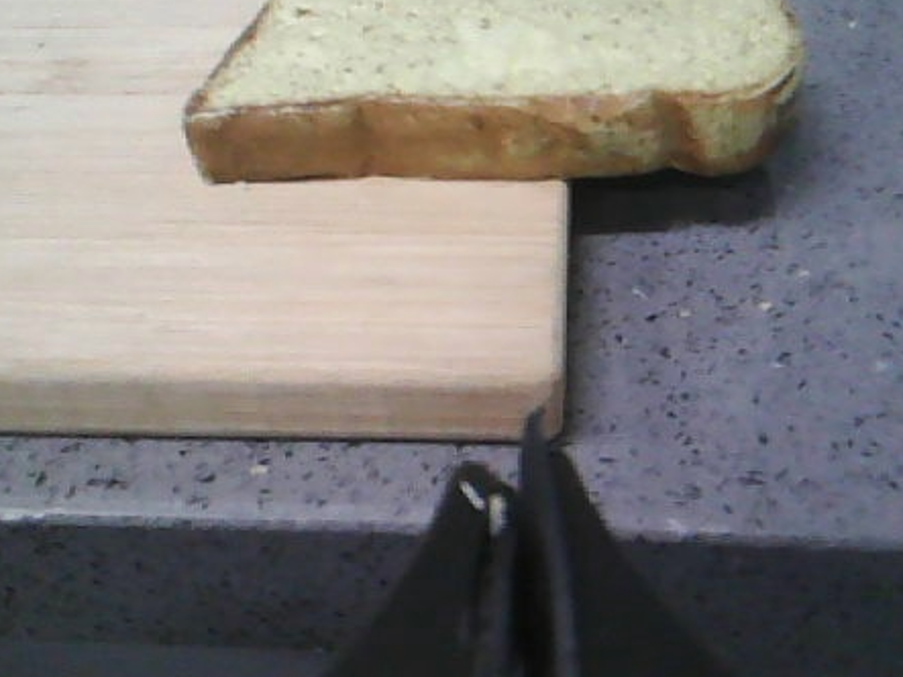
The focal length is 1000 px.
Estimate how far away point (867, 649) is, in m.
0.18
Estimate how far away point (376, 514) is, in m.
0.17
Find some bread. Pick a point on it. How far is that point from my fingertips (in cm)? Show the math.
Where the fingertips would meet: at (520, 537), depth ~ 11.7 cm
Bread: at (526, 56), depth ~ 24.5 cm
Forward = object depth - fingertip depth = 24.5 - 11.7 = 12.8 cm
Right of the fingertips ~ 0.5 cm
Down from the fingertips ~ -8.2 cm
Straight-line distance = sqrt(forward**2 + right**2 + down**2) = sqrt(12.8**2 + 0.5**2 + (-8.2)**2) = 15.2 cm
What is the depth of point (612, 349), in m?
0.21
